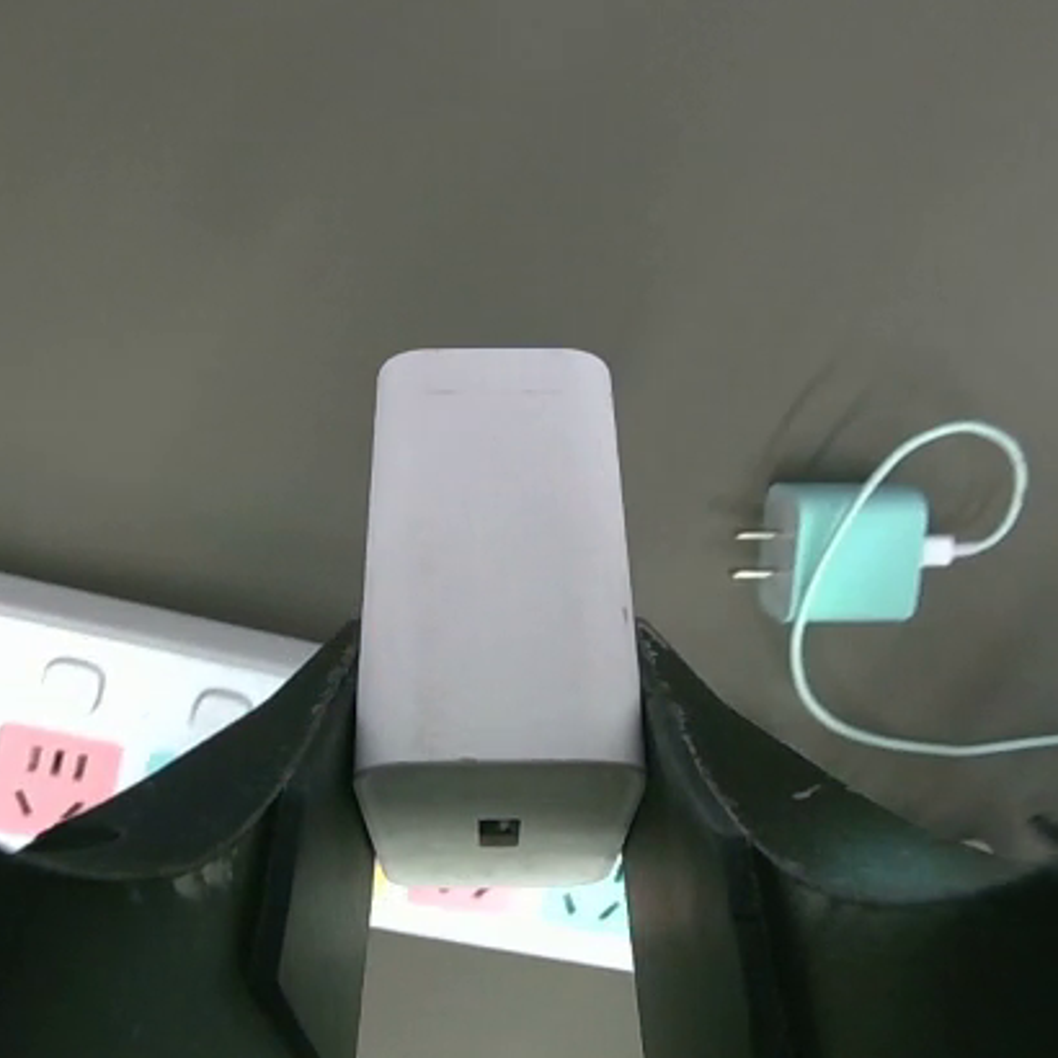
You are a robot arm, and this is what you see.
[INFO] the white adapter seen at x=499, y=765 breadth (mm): 29
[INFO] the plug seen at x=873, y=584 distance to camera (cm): 31.3
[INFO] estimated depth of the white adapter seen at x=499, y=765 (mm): 100
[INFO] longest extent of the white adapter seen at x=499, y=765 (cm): 6.7
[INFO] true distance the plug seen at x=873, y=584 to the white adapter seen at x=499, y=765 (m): 0.243
